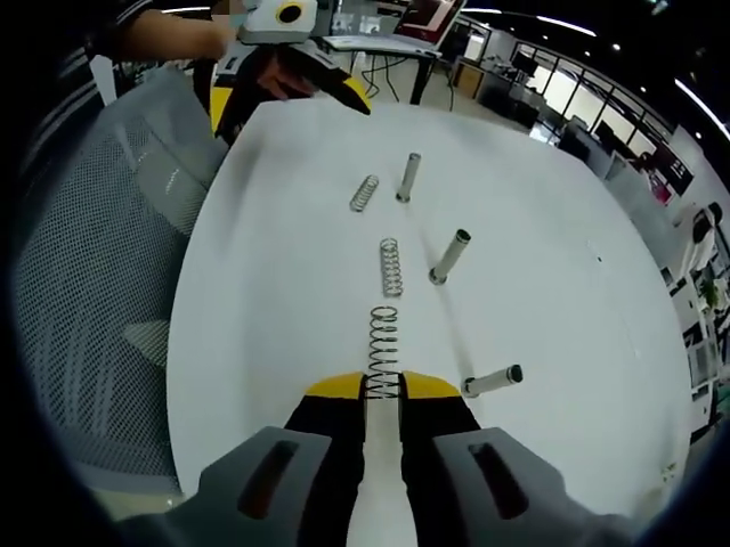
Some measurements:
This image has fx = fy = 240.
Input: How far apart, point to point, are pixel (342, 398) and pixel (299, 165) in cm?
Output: About 27.6 centimetres
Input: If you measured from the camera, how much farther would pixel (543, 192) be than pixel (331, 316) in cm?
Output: About 19.1 centimetres
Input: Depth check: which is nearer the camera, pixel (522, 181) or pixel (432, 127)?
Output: Pixel (522, 181)
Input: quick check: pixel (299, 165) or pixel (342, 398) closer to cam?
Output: Pixel (342, 398)
